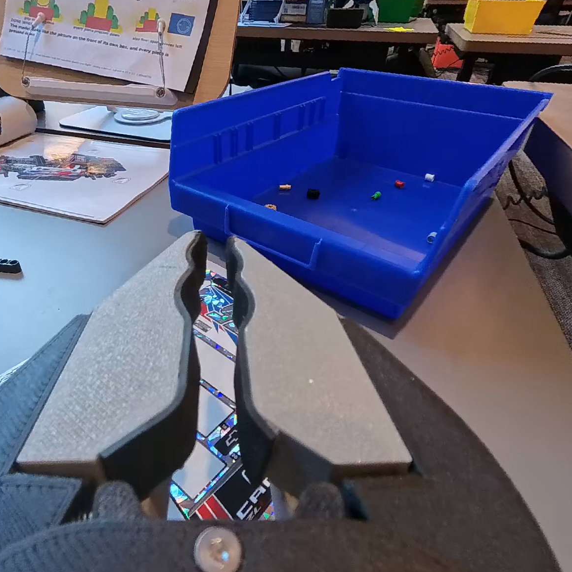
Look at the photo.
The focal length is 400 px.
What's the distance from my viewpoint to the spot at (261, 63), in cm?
167.7 centimeters
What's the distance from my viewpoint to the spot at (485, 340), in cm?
27.9 centimeters
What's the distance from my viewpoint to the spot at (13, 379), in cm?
7.0 centimeters
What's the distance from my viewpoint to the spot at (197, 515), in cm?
16.3 centimeters
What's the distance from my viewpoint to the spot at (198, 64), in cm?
47.3 centimeters
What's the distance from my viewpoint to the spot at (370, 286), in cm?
26.0 centimeters
